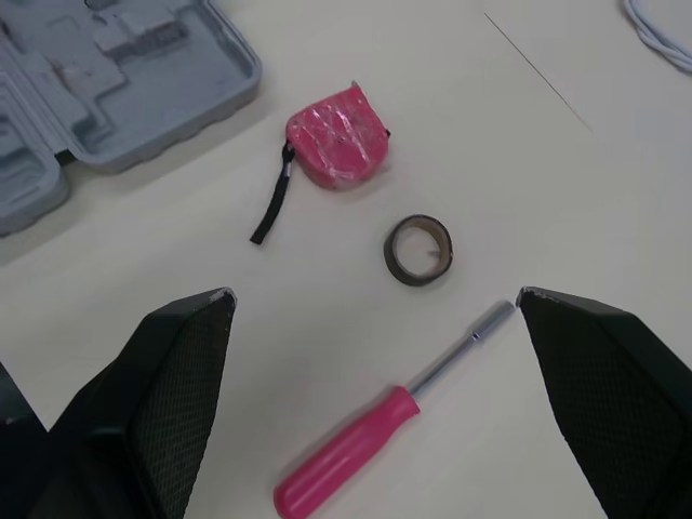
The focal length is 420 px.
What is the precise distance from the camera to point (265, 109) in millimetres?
260

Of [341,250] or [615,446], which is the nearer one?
[615,446]

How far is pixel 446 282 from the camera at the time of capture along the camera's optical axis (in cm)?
25.7

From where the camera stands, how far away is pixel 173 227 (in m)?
0.233

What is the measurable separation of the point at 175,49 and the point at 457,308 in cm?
23.2

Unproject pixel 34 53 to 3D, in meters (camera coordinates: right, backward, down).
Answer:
(-0.175, -0.234, -0.118)

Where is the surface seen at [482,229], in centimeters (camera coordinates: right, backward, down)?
(8.8, -27.0, -2.2)

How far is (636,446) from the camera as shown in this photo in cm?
6.4

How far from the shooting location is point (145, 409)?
59mm

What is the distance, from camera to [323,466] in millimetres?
204

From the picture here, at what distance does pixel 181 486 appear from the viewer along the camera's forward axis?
0.069m

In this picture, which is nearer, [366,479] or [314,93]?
[366,479]

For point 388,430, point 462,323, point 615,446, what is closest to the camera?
point 615,446

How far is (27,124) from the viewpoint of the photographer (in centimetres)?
21.6

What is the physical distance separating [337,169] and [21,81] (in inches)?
6.92

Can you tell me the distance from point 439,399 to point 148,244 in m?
0.182

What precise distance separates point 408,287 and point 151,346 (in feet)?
0.647

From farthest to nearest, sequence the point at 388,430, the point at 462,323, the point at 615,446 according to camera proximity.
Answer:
the point at 462,323, the point at 388,430, the point at 615,446

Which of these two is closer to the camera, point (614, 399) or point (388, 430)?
point (614, 399)

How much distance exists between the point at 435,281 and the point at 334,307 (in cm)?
6.4

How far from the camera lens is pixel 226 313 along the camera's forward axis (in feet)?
0.315

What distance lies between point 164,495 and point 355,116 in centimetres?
23.0

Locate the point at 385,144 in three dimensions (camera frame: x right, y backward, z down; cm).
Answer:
(2.4, -25.6, -7.2)
